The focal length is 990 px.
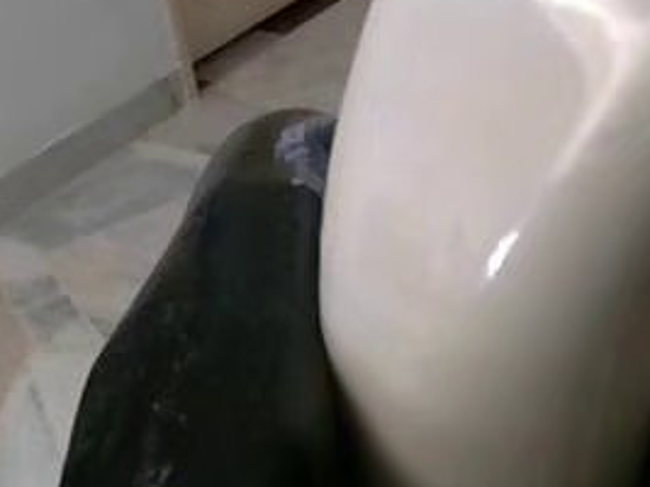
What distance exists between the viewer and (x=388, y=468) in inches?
2.43

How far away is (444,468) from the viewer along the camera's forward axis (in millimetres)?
60

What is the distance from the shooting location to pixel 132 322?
64mm

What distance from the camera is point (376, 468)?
0.204 ft

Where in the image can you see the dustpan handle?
(622, 62)

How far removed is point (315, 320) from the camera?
0.205 feet

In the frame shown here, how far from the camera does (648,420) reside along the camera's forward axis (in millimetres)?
61

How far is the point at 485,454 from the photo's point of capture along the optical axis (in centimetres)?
5.8
